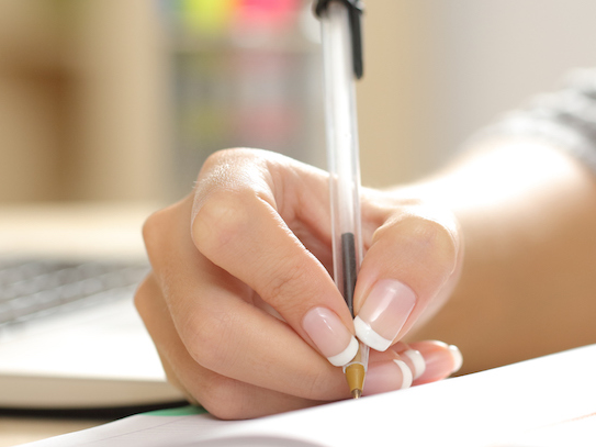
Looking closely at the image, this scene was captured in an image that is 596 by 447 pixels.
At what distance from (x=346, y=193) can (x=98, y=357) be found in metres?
0.19

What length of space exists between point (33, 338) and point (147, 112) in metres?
1.52

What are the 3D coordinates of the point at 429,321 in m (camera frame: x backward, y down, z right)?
(-0.53, 0.05, 0.07)

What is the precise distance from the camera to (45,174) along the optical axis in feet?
6.86

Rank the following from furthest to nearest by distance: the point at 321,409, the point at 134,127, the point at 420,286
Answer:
the point at 134,127, the point at 420,286, the point at 321,409

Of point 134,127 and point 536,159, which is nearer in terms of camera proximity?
point 536,159

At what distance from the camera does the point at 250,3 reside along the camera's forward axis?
193cm

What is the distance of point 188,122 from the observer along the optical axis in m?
2.08

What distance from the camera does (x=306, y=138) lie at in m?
2.09

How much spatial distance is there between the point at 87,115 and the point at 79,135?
0.04 meters

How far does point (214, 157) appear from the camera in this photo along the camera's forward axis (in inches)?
17.0

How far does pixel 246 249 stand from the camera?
1.23ft

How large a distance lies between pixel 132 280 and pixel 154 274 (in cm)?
38

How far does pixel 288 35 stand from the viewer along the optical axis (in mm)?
2012

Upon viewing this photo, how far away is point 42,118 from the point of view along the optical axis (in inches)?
82.0

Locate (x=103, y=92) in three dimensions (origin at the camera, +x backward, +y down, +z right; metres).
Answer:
(-2.07, -0.26, -0.39)

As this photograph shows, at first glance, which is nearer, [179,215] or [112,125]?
[179,215]

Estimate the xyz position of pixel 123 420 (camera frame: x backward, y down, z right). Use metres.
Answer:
(-0.38, 0.07, -0.06)

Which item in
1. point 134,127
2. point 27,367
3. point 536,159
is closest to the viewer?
point 27,367

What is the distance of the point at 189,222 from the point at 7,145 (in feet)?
5.59

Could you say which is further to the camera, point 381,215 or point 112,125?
point 112,125

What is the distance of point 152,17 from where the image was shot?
6.70 feet

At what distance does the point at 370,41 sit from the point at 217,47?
0.34 m
